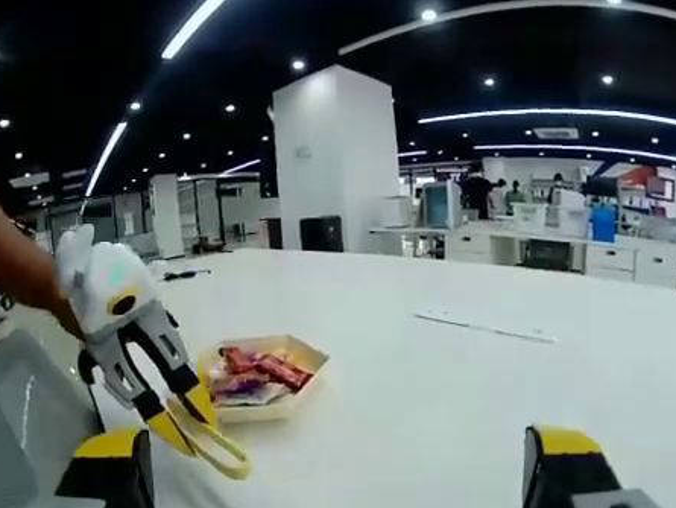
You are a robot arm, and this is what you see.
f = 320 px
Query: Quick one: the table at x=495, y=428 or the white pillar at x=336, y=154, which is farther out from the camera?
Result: Measured from the camera, the farther of the white pillar at x=336, y=154 and the table at x=495, y=428 is the white pillar.
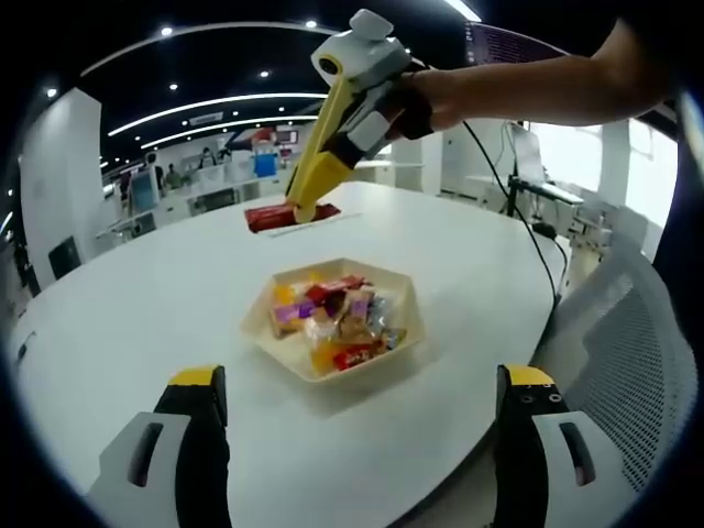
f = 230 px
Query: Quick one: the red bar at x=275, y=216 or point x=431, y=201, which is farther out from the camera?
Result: Measured from the camera, the farther of point x=431, y=201 and the red bar at x=275, y=216 is point x=431, y=201.
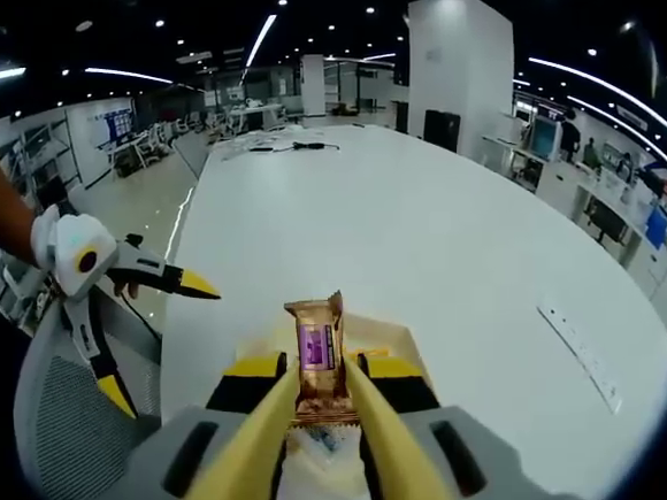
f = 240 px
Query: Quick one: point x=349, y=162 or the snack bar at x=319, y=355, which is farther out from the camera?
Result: Measured from the camera, the farther of the snack bar at x=319, y=355 and point x=349, y=162 is point x=349, y=162.
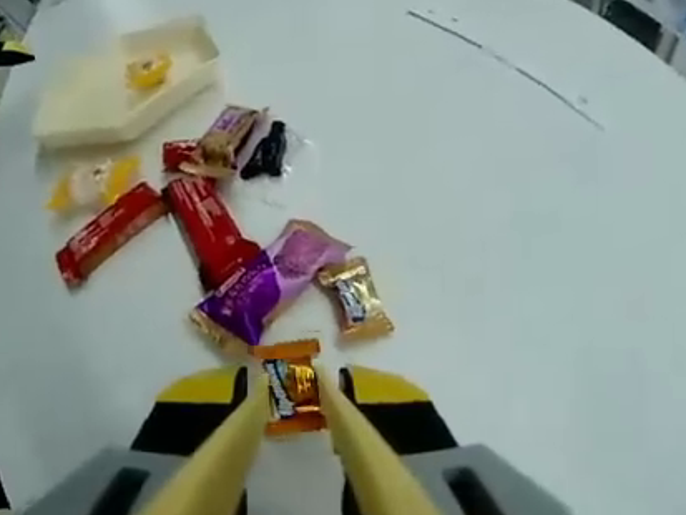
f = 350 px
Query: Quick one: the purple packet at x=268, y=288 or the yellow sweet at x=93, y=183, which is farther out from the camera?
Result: Measured from the camera, the farther of the yellow sweet at x=93, y=183 and the purple packet at x=268, y=288 is the yellow sweet.
